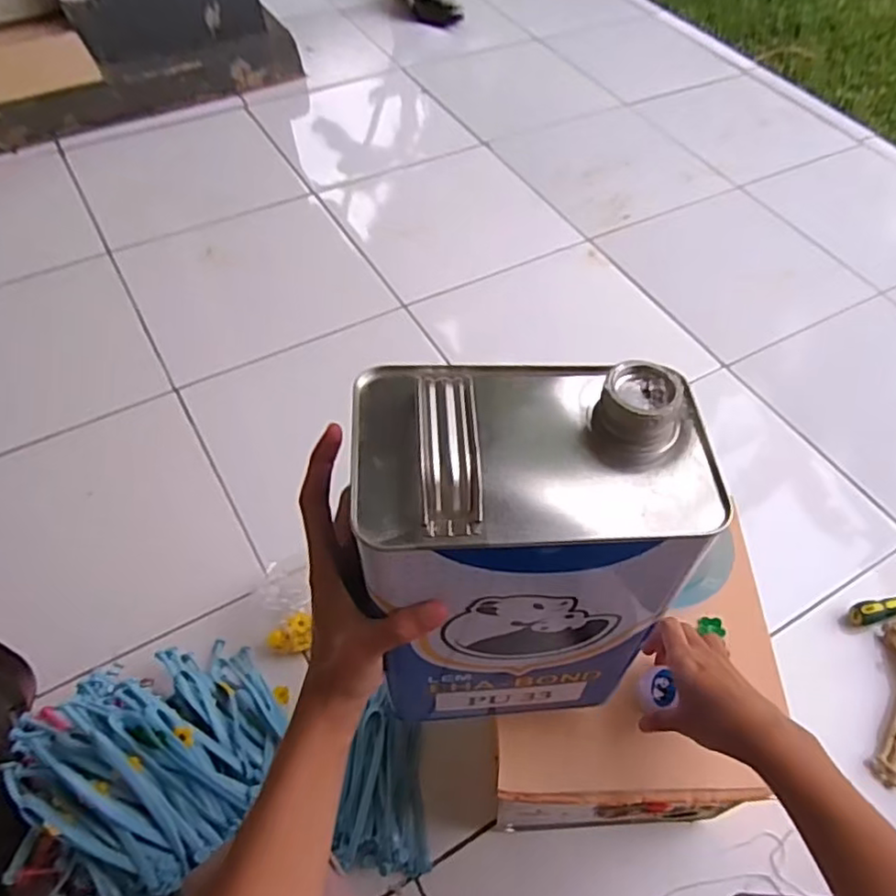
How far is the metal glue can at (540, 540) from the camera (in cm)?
37.2
